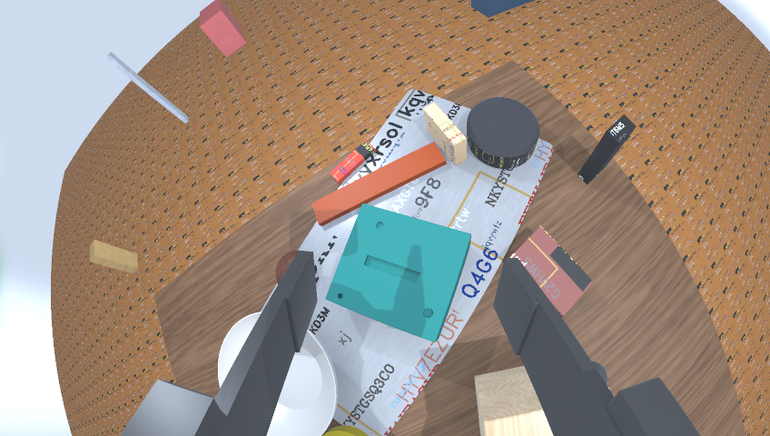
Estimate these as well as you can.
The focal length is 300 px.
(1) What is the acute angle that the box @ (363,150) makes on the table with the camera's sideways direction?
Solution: 41°.
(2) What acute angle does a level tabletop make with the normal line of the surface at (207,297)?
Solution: 90°.
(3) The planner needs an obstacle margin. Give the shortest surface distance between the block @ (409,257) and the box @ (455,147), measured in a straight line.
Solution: 0.09 m.
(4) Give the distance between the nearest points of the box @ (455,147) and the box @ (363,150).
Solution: 0.07 m.
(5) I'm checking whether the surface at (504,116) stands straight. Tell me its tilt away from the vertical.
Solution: 90°.
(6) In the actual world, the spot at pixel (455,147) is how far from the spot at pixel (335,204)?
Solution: 0.15 m.
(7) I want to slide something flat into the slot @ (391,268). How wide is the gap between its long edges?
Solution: 0.01 m.
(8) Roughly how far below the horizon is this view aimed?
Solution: 67°.
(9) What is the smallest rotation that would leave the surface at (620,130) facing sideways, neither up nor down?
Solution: 90°.
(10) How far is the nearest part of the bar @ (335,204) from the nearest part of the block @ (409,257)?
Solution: 0.02 m.
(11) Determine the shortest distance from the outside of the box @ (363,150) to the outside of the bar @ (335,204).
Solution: 0.01 m.
